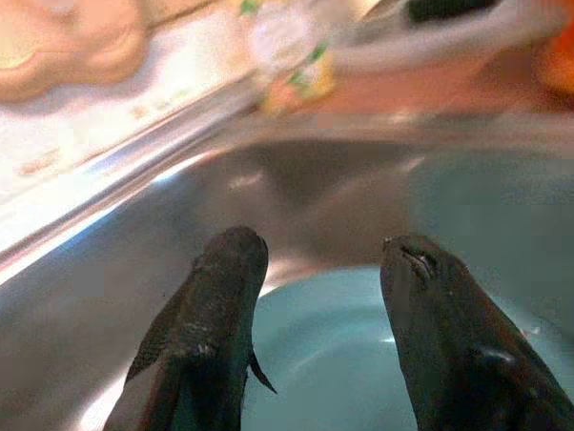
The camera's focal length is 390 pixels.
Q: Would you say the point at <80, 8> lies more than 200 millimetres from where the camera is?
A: Yes.
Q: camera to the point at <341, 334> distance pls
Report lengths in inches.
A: 10.4 inches.
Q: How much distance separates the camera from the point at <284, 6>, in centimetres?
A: 33.8 centimetres.
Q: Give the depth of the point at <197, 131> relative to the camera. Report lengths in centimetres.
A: 39.7 centimetres.
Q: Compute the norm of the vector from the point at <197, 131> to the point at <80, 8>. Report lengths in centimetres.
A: 14.5 centimetres.
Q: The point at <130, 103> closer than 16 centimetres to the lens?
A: No.
